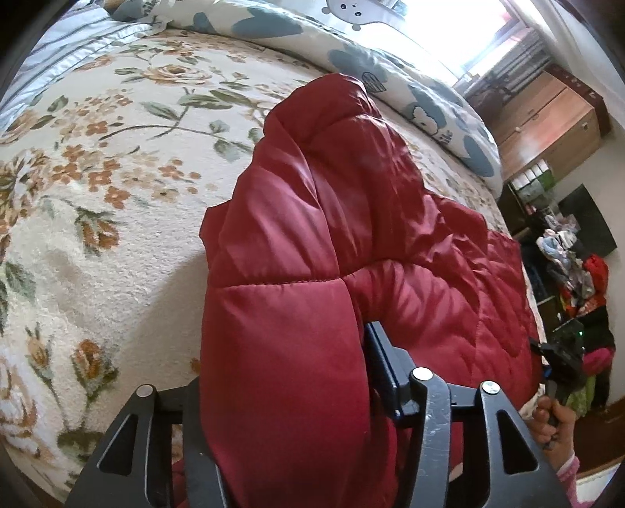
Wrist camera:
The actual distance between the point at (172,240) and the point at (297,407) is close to 0.18 meters.
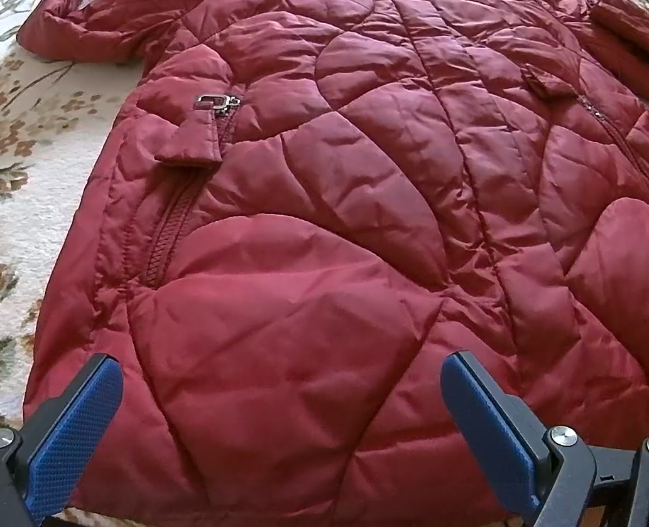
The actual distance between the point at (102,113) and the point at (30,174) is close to 0.10 meters.
